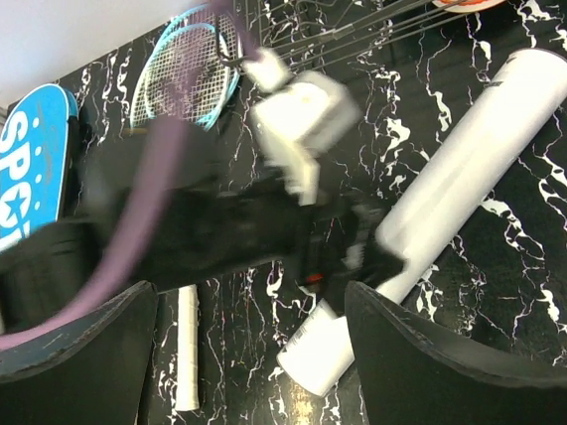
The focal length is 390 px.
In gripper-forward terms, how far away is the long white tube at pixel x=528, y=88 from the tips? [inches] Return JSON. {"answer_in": 9.8}
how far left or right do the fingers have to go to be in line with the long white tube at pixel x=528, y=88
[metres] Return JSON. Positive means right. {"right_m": 0.250}
